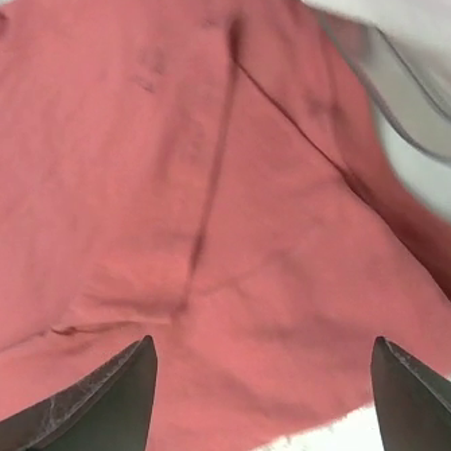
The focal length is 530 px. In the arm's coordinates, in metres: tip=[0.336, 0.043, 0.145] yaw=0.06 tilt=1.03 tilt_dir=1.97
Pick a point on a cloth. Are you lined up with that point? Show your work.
Cloth: at (168, 174)
Spot straight below the gripper: (390, 338)
Error right in the picture ≈ -0.137 m
Error up in the picture ≈ 0.101 m
Picture right, in the arm's axes = (cos(yaw), sin(yaw)) = (cos(0.06), sin(0.06)) = (0.998, 0.060)
Picture up, in the arm's axes = (-sin(yaw), cos(yaw)) = (-0.060, 0.998)
Move = error right × picture right + error up × picture up = -0.137 × (0.998, 0.060) + 0.101 × (-0.060, 0.998) = (-0.143, 0.093) m
Goal = tip + move = (0.336, 0.043) + (-0.143, 0.093) = (0.193, 0.136) m
Length of the move = √((-0.143)² + 0.093²) = 0.171 m
Lined up (within 0.02 m)? 0.171 ≥ 0.02, so no
